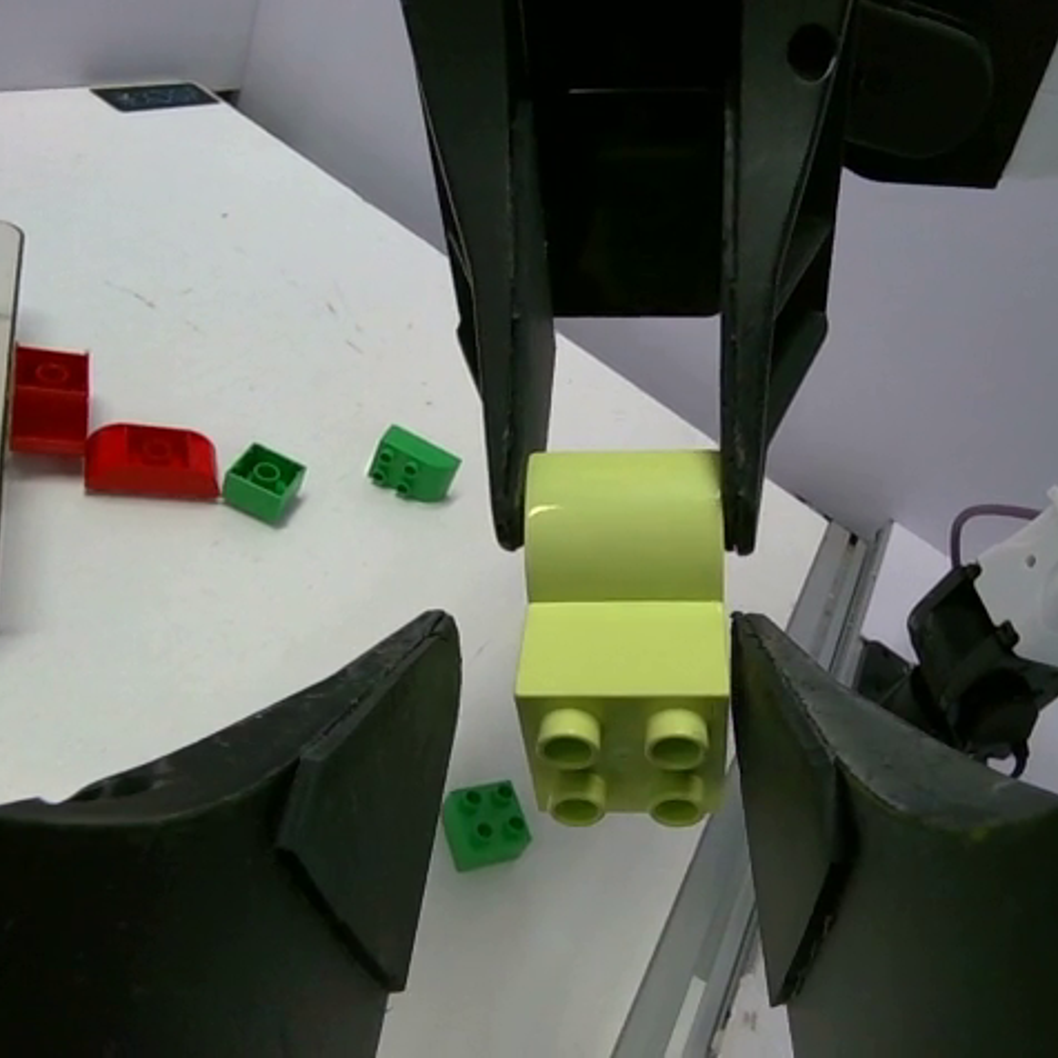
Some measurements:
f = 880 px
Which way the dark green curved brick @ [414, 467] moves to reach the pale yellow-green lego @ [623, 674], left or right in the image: right.
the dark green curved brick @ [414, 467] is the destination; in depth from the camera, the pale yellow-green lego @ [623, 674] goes farther
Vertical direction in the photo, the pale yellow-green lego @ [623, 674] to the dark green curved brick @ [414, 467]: up.
